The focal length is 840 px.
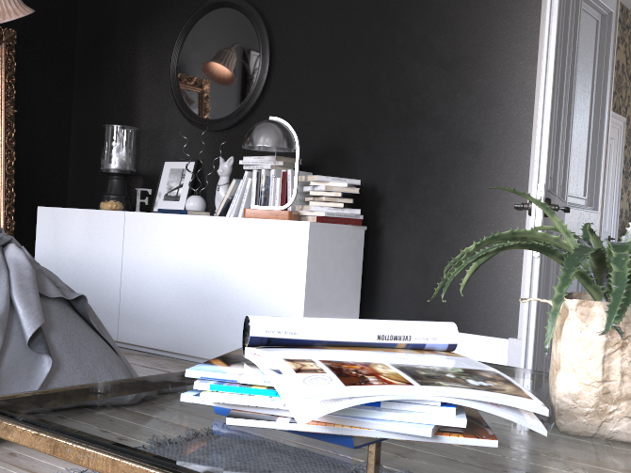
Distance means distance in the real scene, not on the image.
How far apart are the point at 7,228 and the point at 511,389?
564 centimetres

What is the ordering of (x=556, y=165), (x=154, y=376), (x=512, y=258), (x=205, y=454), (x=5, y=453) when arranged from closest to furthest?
(x=205, y=454) < (x=154, y=376) < (x=5, y=453) < (x=556, y=165) < (x=512, y=258)

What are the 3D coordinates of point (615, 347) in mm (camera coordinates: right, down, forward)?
(408, 152, 1147)

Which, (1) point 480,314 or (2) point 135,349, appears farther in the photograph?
(2) point 135,349

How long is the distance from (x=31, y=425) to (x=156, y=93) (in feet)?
17.5

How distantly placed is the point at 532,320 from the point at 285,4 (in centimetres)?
299

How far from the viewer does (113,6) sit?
6452mm

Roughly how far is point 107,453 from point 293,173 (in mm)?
4047

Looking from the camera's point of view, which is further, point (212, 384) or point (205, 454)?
point (212, 384)

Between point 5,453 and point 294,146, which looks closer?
point 5,453

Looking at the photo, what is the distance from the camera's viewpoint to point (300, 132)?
17.5 feet

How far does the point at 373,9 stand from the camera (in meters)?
5.06

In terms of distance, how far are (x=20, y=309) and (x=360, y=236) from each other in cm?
224

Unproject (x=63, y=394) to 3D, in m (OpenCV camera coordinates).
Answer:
(-0.37, 0.23, 1.21)

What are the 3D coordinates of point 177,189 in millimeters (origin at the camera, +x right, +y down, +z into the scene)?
(-976, -332, 5883)

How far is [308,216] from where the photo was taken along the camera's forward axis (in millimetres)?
4779

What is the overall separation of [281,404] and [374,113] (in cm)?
416

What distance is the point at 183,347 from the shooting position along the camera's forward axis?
4983 millimetres

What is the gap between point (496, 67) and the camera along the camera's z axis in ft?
15.0

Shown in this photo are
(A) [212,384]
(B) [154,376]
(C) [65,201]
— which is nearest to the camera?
(A) [212,384]

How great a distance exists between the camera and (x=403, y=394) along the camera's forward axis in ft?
3.13

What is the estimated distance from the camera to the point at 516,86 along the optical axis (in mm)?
4508

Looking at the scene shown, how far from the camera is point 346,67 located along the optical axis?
5159 millimetres
